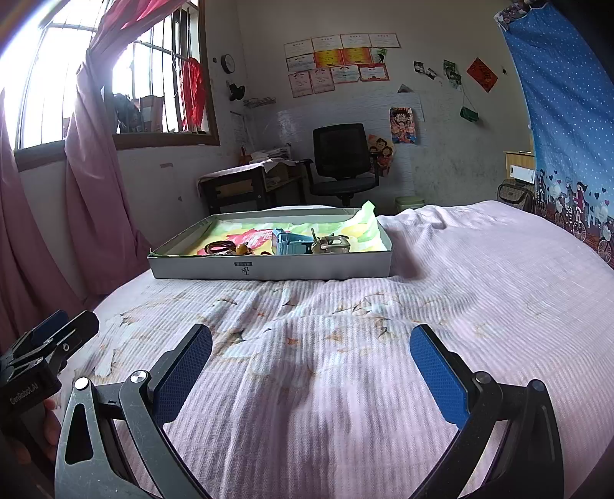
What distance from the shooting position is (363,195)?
214.6 centimetres

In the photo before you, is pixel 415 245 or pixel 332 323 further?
pixel 415 245

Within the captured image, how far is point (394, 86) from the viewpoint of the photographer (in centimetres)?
167.1

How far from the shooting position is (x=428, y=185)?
2.01m

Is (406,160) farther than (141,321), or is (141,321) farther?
(406,160)

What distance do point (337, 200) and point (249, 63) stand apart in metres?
1.76

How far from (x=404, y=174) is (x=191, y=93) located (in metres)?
1.91

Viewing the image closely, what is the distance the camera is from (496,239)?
1.075 feet

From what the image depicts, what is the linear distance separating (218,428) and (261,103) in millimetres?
2459

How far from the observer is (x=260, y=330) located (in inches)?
7.73

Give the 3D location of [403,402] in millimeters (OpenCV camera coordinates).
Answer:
(56, 85, 112)

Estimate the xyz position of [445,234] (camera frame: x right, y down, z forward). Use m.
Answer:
(0.262, -0.047, 0.396)

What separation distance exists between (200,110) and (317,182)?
116.7cm

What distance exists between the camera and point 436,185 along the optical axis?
1.99 metres

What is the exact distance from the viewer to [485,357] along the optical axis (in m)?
0.12

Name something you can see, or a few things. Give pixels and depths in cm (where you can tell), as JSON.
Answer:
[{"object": "bed", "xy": [479, 291], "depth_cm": 21.2}, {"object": "amber bead", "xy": [241, 250]}, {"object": "dark cord bracelet", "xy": [219, 248]}, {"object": "shallow grey cardboard tray", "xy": [269, 266], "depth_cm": 27.7}, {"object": "metallic trinket", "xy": [330, 244]}, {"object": "small blue box", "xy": [289, 243], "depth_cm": 31.0}]

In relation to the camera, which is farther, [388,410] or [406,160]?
[406,160]

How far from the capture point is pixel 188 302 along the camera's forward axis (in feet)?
0.75
